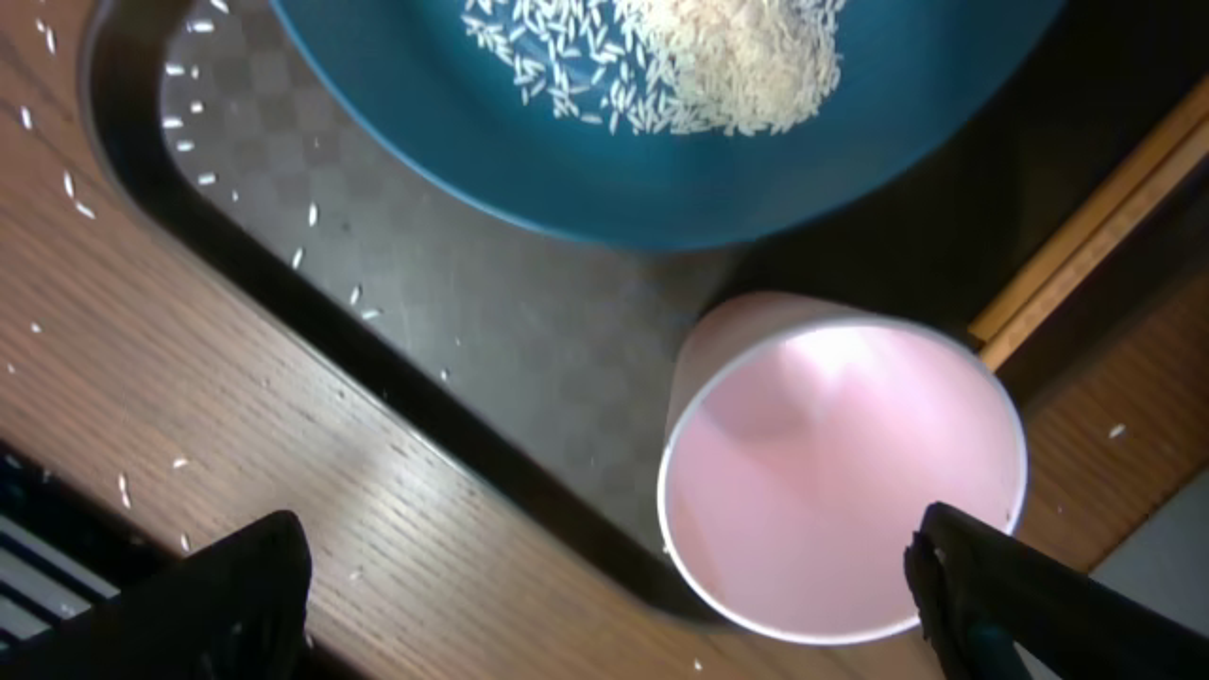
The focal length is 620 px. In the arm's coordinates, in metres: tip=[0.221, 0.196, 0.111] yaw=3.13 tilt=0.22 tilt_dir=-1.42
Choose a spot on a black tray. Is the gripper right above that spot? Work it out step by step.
Black tray: pixel (514, 352)
Where the gripper would land: (612, 365)
Offset right in the picture ≈ -0.033 m
Offset up in the picture ≈ 0.005 m
Picture right, in the arm's axes = (cos(yaw), sin(yaw)) = (cos(3.13), sin(3.13)) = (-1.000, 0.012)
Picture up, in the arm's axes = (-sin(yaw), cos(yaw)) = (-0.012, -1.000)
Move = offset right × picture right + offset up × picture up = -0.033 × (-1.000, 0.012) + 0.005 × (-0.012, -1.000) = (0.033, -0.005) m
Target = tip + move = (0.221, 0.196) + (0.033, -0.005) = (0.254, 0.191) m
Length of the move = √(0.033² + (-0.005)²) = 0.033 m
Lined up (within 0.02 m)? 0.033 ≥ 0.02, so no
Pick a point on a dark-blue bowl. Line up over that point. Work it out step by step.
Dark-blue bowl: pixel (662, 191)
Where the gripper would land: (612, 365)
Offset right in the picture ≈ 0.014 m
Offset up in the picture ≈ 0.058 m
Picture right, in the arm's axes = (cos(yaw), sin(yaw)) = (cos(3.13), sin(3.13)) = (-1.000, 0.012)
Picture up, in the arm's axes = (-sin(yaw), cos(yaw)) = (-0.012, -1.000)
Move = offset right × picture right + offset up × picture up = 0.014 × (-1.000, 0.012) + 0.058 × (-0.012, -1.000) = (-0.015, -0.058) m
Target = tip + move = (0.221, 0.196) + (-0.015, -0.058) = (0.206, 0.138) m
Length of the move = √((-0.015)² + (-0.058)²) = 0.060 m
Lined up to begin with (within 0.02 m)? 0.060 ≥ 0.02, so no
